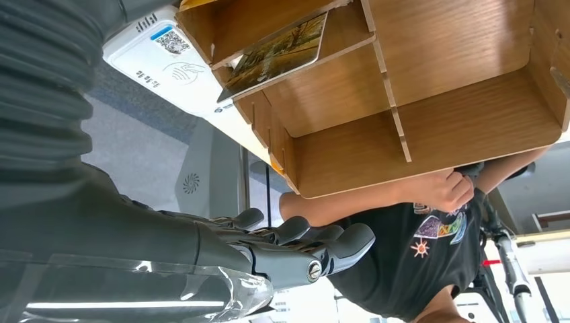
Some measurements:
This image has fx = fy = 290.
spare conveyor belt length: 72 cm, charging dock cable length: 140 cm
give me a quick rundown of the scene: A dark robotic hand reaches in from the left, near a wooden organizer with a flat picture item in it. A white device with a QR code is at the upper left. A person in a black graphic t-shirt is in the background, with some equipment off to the right.
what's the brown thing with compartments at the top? a wooden shelf organizer
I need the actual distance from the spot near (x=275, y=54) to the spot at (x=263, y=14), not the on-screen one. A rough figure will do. 41 millimeters
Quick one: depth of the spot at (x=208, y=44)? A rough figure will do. 158 millimeters
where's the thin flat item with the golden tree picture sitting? It's in one of the compartments of the wooden organizer.
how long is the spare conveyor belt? The spare conveyor belt is 72 cm long.
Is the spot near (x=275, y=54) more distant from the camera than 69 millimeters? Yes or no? yes
